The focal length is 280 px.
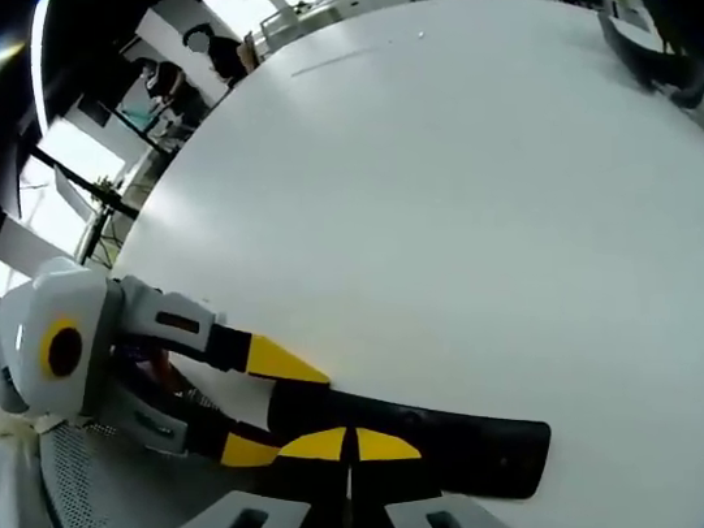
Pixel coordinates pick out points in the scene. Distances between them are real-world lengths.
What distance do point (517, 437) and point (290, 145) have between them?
342 millimetres

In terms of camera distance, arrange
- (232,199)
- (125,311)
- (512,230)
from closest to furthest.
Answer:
1. (125,311)
2. (512,230)
3. (232,199)

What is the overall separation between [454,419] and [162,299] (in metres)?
0.156

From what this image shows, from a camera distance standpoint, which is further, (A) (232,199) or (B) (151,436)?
(A) (232,199)

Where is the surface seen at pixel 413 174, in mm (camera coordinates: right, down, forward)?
(46, -68, 195)

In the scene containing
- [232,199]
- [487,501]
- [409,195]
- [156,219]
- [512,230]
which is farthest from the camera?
[156,219]

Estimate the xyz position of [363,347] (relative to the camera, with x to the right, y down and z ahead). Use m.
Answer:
(0.007, 0.047, 0.150)

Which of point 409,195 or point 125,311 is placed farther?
point 409,195

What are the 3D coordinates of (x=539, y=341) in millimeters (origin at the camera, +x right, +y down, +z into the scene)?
(94, 35, 109)

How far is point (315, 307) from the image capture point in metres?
0.178

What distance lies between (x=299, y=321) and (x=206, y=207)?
0.871 ft

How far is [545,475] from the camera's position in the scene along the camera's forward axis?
75 mm

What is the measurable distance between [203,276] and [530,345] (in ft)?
0.950

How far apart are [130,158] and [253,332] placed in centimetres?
274.5

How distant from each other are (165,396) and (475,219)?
0.687 ft

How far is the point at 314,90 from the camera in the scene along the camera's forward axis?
37.5 cm

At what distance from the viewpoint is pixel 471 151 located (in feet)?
0.596

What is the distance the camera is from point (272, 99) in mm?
451

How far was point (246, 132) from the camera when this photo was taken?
41.9 centimetres

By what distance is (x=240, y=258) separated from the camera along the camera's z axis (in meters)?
0.243

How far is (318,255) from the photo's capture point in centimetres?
19.9

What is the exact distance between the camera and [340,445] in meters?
0.077
